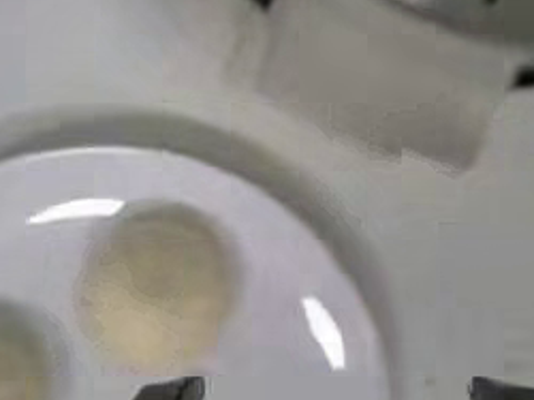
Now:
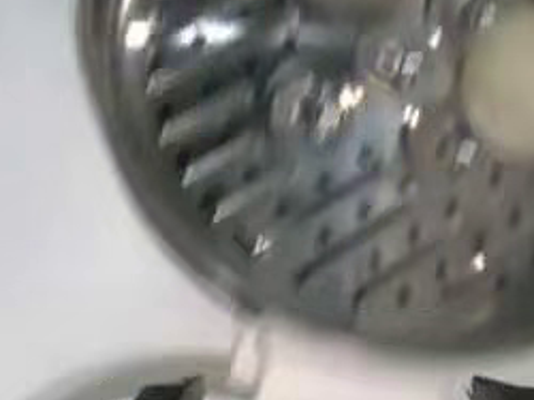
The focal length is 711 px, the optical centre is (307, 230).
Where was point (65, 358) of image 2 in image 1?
[13, 98]
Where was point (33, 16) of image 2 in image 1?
out of view
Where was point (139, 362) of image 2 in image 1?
[102, 117]
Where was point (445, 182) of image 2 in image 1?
out of view
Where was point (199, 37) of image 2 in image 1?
out of view
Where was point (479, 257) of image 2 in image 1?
out of view
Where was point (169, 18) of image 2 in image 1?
out of view
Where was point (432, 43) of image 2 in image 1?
out of view
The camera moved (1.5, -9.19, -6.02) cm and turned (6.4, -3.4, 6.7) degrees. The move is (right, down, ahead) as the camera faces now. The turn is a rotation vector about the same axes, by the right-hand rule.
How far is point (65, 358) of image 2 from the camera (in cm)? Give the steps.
Same point in image 1: (13, 98)
Lens distortion: small
Without the rotation = (13, 98) rotated by (-6.4, 3.4, -6.7) degrees = (56, 212)
Disparity in y = 212 - 358 = -146 px
Pixels from centre = 212 - 230 = -18 px
Depth = (focal length · move down - pixels from centre · move ahead) / disparity = (711 · (-9.19) - (-18) · (-6.02)) / (-146) = (-6534.09 - 108.36) / (-146) = -6642.45 / (-146) = 45.5 cm
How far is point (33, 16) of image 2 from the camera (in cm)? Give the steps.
Same point in image 1: out of view, so can't triangulate
Depth by eye ≈ 48.1 cm
